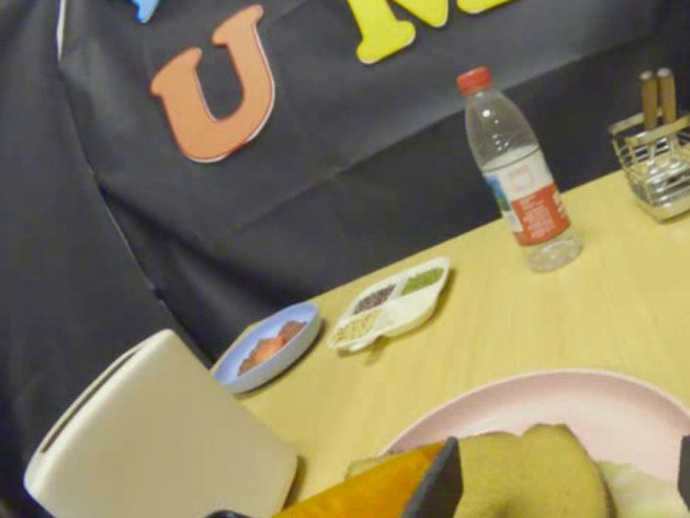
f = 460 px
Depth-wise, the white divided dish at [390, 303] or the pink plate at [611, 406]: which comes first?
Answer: The pink plate.
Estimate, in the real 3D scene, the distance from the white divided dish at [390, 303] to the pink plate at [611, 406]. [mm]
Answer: 368 mm.
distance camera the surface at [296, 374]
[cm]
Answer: 57.3 cm.
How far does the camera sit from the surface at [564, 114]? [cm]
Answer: 67.1 cm.
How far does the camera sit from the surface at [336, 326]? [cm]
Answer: 59.3 cm.
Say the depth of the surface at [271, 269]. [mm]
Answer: 971 mm.
